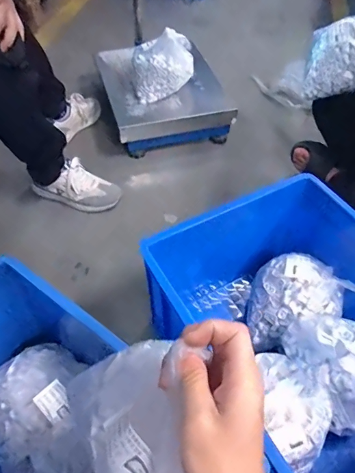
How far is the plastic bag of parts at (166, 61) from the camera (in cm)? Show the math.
Opposite edges: (165, 28), (165, 98)
Actual span ≈ 22.3 cm
Span in pixels = 98 - 28 = 70 px
Focal length ≈ 380 px
Distance from the camera = focal length * actual span / span in pixels = 380 * 22.3 / 70 = 121.1 cm
